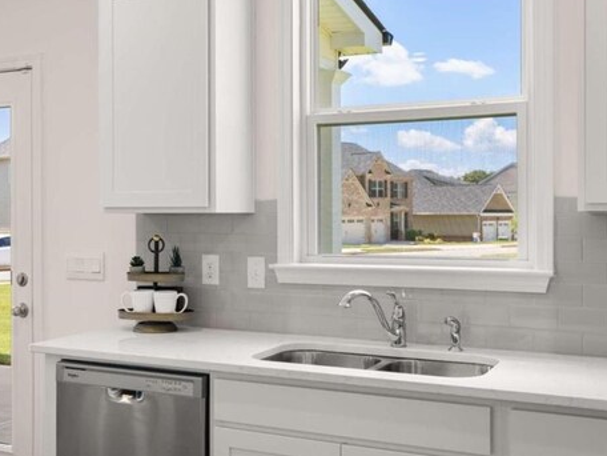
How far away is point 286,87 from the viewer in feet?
10.1

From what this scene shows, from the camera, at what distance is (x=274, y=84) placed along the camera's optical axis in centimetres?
310

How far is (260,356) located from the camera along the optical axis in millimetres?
2666

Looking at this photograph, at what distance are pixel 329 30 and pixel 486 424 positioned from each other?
1.64m

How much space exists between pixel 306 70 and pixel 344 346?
3.49 feet

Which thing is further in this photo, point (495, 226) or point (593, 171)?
point (495, 226)

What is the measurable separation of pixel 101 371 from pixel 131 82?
107 centimetres

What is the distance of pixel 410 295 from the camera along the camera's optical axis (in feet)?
9.52

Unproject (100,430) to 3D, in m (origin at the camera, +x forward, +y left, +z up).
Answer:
(2.67, 0.67, -0.67)

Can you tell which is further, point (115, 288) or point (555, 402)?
point (115, 288)

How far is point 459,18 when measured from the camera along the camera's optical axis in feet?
9.71

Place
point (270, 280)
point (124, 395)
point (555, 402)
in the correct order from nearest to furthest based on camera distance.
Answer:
1. point (555, 402)
2. point (124, 395)
3. point (270, 280)

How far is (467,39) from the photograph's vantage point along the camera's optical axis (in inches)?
116

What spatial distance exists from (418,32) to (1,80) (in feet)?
6.27

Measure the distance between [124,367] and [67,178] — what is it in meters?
1.18

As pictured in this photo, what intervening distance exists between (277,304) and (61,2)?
1650 millimetres

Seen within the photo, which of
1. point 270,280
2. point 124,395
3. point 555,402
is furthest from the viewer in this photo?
point 270,280

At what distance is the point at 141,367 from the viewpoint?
263 cm

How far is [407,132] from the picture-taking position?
3017 millimetres

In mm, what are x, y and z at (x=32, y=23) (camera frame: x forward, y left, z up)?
(3579, 1213, 916)

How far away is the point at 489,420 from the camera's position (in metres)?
2.20

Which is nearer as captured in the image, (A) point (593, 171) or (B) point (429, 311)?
(A) point (593, 171)

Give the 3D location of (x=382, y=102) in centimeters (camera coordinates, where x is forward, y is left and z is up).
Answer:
(306, -30, 47)
